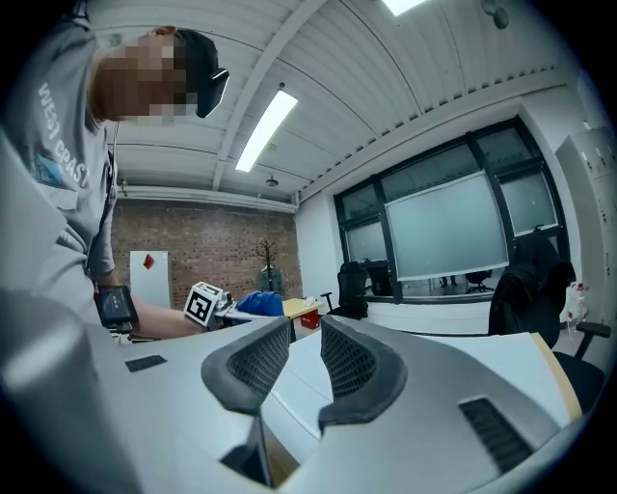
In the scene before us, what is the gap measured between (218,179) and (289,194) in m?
1.68

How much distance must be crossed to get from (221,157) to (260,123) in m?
0.88

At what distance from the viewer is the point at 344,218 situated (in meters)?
2.92

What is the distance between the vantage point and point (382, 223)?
221.9cm

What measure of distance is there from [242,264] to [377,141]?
315.3cm

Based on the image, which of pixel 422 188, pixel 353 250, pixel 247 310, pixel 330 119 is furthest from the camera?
pixel 353 250

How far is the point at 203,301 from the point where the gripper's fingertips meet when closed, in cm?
26.7

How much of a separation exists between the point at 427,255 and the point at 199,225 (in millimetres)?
3749

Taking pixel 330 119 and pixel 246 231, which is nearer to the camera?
pixel 330 119

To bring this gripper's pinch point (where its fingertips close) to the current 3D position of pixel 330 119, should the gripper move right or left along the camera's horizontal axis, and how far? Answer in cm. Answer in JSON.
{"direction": "right", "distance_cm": 29.5}

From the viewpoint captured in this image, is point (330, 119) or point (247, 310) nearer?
point (247, 310)

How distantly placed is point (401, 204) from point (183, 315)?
262.7 cm

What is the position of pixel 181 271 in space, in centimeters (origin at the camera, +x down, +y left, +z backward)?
(47.7, 210.4, -198.7)

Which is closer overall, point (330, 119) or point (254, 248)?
point (330, 119)

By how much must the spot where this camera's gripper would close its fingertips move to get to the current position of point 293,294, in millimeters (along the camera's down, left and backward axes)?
(1112, 298, -3079)

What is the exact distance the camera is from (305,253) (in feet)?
10.80

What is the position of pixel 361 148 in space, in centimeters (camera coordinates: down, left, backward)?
(-153.1, -86.8, -202.9)

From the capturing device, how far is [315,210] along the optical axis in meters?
3.03

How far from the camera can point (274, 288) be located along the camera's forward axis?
2.76 m

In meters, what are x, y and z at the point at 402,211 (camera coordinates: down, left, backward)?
(-0.493, -1.495, -2.025)

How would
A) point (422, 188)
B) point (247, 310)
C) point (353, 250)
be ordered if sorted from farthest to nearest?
point (353, 250)
point (422, 188)
point (247, 310)

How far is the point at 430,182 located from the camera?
5.554ft

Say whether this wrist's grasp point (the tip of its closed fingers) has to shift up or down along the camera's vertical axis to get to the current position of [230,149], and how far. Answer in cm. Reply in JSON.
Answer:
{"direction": "up", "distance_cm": 139.2}

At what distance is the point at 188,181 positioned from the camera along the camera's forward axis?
213.5cm

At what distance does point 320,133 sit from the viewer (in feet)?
5.64

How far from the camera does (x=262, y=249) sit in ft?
9.74

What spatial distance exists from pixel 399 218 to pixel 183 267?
11.911ft
